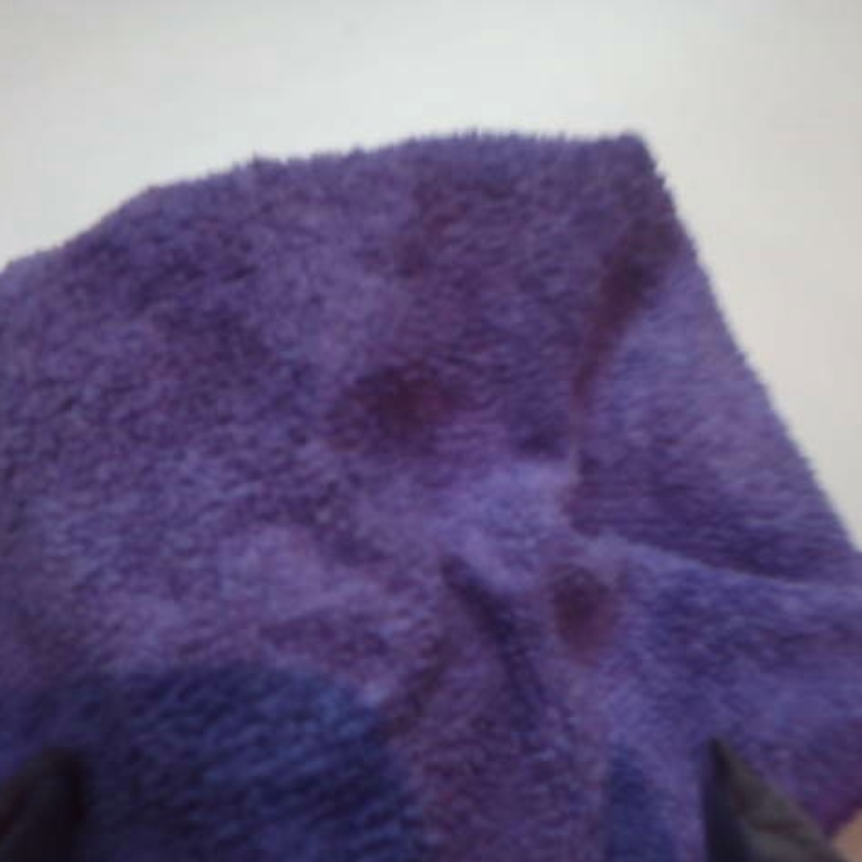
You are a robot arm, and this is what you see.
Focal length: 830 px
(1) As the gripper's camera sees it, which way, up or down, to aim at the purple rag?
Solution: Up
